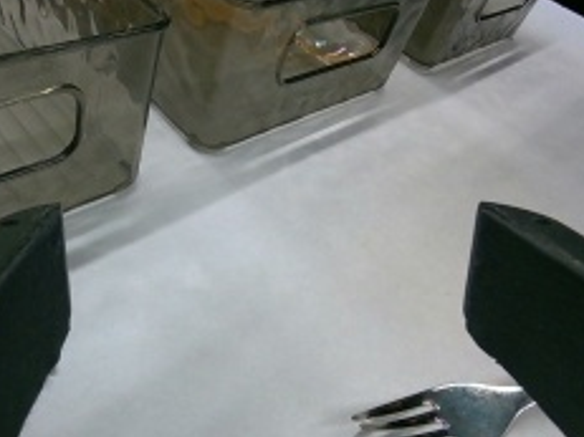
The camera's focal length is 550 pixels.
[request] Of the surface at [208, 375] and the surface at [400, 178], which has the smaller depth?
[reply] the surface at [208, 375]
[request] depth from camera for the surface at [557, 392]
[reply] 8.4 cm
[request] Could you work out the distance between the surface at [221, 253] and the surface at [400, 178]?
[reply] 11.4 cm
[request] Estimate the real-world distance between the surface at [208, 375] and the surface at [557, 392].
[reply] 11.9 cm
[request] In this image, is the surface at [319, 226] over 20 cm away from the camera?
[reply] yes
[request] Estimate the camera's range to the surface at [570, 170].
[reply] 34.4 cm
[request] what's the real distance the surface at [570, 170] to the surface at [89, 167]
[reply] 28.1 cm
[request] Camera-to-surface at [89, 167] range?
[reply] 19.4 cm
